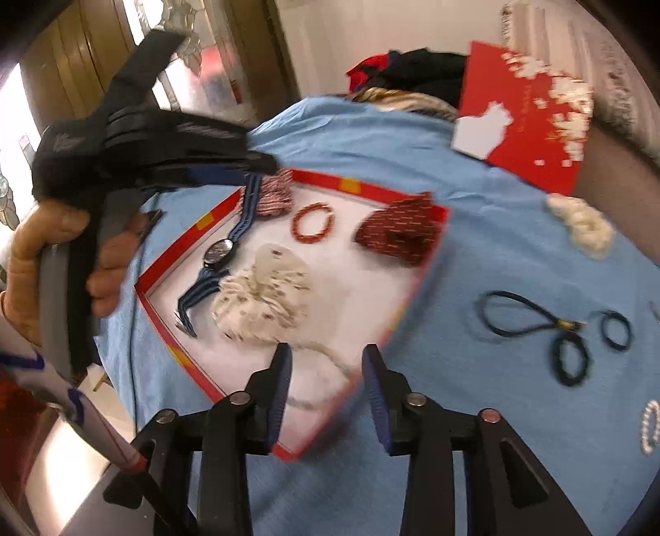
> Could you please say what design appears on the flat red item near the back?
It has a white cat-like silhouette and pale flowers on it.
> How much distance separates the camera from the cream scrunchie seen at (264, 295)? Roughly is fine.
18 cm.
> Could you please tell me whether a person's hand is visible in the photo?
Yes, a hand is gripping a black device on the left.
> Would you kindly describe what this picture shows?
A hand holds a black device near a shallow red-edged box of scrunchies and a wristwatch on a blue cloth, with hair ties, a red item and folded fabric lying around it.
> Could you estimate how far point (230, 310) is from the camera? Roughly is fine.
18 cm.
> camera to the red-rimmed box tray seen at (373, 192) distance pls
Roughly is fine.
27 cm.
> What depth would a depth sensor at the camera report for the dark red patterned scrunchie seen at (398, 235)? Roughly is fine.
19 cm.
